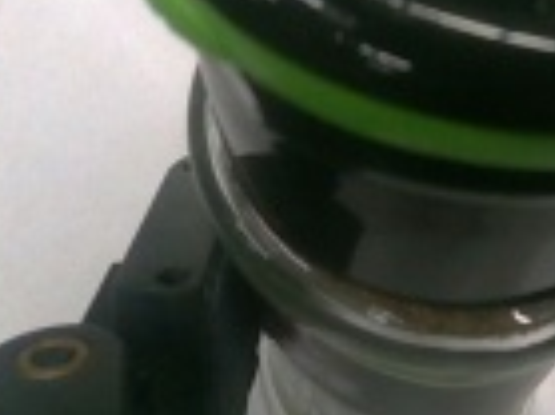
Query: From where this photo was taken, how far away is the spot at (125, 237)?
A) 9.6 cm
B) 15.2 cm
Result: B) 15.2 cm
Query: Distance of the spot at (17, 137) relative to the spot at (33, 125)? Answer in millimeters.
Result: 4 mm
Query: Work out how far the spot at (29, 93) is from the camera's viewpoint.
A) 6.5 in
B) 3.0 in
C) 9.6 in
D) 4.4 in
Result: A) 6.5 in
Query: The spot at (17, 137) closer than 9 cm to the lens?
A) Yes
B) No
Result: B) No
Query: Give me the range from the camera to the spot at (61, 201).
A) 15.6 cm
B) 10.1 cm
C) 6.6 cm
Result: A) 15.6 cm
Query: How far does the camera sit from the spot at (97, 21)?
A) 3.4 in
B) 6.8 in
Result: B) 6.8 in
